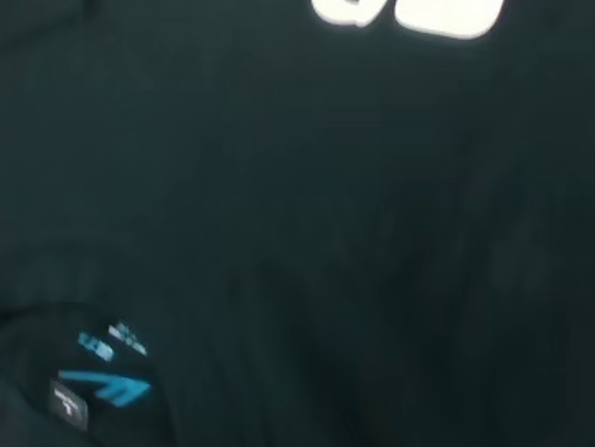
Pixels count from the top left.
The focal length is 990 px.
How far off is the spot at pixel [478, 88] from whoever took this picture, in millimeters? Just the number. 299
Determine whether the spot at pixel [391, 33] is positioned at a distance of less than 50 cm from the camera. Yes.
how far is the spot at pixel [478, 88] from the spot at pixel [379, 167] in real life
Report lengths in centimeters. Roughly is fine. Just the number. 4
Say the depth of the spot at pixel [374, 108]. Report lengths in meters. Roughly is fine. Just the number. 0.31
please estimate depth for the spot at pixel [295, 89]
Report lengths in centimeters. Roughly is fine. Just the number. 33
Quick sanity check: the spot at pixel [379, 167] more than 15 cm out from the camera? Yes.
